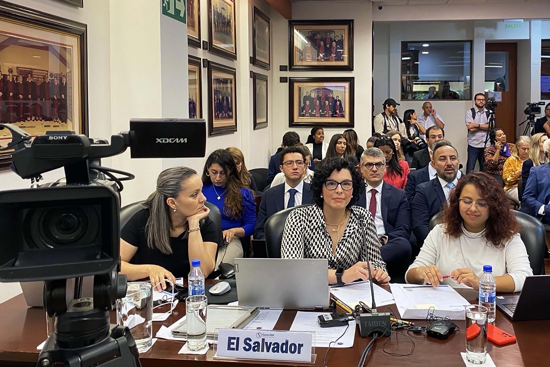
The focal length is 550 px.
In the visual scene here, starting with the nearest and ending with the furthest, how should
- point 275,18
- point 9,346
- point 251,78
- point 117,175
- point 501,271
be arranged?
point 9,346, point 501,271, point 117,175, point 251,78, point 275,18

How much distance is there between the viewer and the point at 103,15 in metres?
3.44

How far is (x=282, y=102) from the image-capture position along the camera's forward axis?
8508 millimetres

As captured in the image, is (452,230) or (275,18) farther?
(275,18)

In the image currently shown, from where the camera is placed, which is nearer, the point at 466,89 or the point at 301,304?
the point at 301,304

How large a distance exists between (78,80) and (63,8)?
40 centimetres

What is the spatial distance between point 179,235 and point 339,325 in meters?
1.17

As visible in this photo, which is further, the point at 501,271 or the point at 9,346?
the point at 501,271

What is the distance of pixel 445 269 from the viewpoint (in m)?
2.69

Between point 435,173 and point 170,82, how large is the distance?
7.42ft

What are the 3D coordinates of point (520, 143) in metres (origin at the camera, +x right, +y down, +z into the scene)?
(2.67, -0.43, 5.99)

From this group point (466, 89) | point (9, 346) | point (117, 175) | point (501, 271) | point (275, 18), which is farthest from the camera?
point (466, 89)

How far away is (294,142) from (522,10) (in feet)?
14.9

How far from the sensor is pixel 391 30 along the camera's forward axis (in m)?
11.5

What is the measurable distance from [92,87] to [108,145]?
2.37m

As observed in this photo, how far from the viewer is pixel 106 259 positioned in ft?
3.72

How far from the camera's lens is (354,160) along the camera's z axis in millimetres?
5773

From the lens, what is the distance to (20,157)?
113cm

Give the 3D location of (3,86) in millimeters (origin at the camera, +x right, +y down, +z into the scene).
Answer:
(-1249, -444, 2525)

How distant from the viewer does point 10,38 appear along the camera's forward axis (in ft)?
8.39

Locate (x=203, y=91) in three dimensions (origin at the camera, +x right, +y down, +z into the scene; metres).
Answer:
(-0.67, -0.86, 5.14)

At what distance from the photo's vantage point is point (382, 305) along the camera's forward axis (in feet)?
6.92

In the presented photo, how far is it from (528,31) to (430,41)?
2.00 m
